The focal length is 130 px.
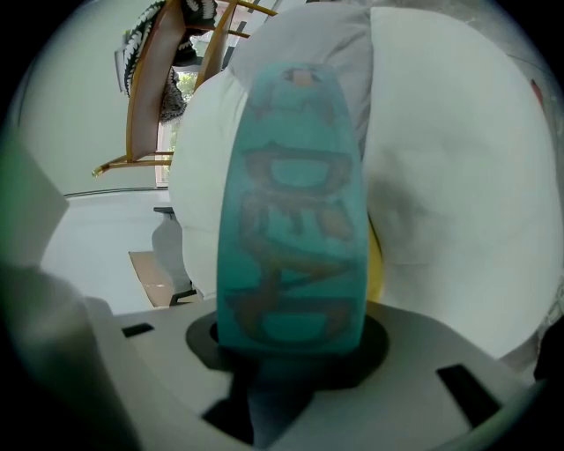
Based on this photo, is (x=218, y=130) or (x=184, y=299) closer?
(x=218, y=130)

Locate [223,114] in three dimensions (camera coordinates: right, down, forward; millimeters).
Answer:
(-127, -224, 206)

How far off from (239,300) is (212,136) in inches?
12.85

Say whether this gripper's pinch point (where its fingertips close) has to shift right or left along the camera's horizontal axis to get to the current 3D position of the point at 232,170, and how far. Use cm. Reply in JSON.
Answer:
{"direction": "left", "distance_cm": 2.0}

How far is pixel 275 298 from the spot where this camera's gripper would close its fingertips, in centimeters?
5.8

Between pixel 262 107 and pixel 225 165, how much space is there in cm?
25.3

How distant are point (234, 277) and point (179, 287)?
89.3 centimetres

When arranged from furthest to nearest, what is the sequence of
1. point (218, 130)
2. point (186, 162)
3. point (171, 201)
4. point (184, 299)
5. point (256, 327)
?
point (184, 299) > point (171, 201) > point (186, 162) > point (218, 130) > point (256, 327)

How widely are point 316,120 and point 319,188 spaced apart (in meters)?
0.046

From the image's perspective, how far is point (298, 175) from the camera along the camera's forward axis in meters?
0.061

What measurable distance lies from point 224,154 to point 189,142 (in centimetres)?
11.7

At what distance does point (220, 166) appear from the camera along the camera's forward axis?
28.1cm

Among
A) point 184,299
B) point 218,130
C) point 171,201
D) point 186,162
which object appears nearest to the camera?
point 218,130

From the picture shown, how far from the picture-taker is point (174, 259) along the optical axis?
68.1 centimetres

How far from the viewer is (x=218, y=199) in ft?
1.052

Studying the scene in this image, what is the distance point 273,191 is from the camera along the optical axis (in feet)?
0.195

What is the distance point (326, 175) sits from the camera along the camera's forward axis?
62 mm

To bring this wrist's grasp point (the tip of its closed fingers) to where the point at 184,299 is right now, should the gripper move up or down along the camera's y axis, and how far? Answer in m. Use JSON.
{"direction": "down", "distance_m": 0.351}

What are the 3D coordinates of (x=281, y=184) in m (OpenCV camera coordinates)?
(-0.002, -0.019, 0.060)

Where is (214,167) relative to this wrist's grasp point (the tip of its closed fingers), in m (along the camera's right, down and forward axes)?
(-0.167, -0.193, 0.178)

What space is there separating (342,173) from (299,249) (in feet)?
0.143

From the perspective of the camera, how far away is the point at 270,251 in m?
0.056

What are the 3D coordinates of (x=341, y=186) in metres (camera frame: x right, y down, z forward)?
(0.027, -0.019, 0.061)

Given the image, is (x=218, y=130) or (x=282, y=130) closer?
(x=282, y=130)

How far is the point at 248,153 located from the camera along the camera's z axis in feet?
0.202

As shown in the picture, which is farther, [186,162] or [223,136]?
[186,162]

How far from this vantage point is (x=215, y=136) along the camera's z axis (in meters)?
0.237
